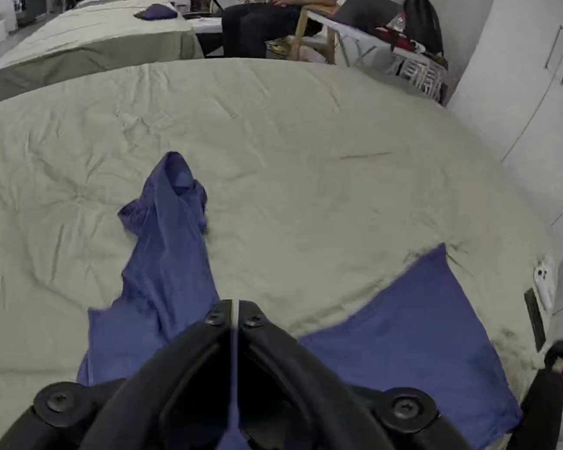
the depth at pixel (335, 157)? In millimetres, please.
460 millimetres
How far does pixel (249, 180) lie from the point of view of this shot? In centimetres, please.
37.1 centimetres
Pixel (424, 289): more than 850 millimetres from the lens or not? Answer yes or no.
no
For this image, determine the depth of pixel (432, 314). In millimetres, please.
323 millimetres
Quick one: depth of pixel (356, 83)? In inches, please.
29.5 inches
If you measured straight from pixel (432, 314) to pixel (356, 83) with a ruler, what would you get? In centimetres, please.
75.2 centimetres
